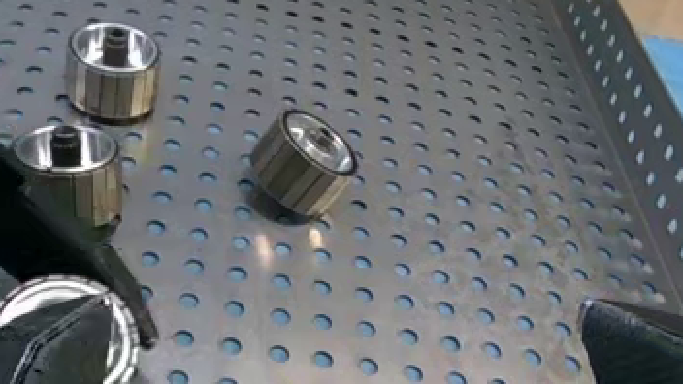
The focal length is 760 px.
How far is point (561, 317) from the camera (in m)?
0.28
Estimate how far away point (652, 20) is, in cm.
47.7
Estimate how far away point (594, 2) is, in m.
0.42
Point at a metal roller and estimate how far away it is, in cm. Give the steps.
Location: (301, 161)
Endpoints: (263, 134), (341, 192)
Span in the image = sqrt((341 - 263)^2 + (192 - 134)^2) = 97 px
True span ≈ 3.5 cm
Depth = focal length * true span / span in the image = 760 * 3.5 / 97 = 27.4 cm
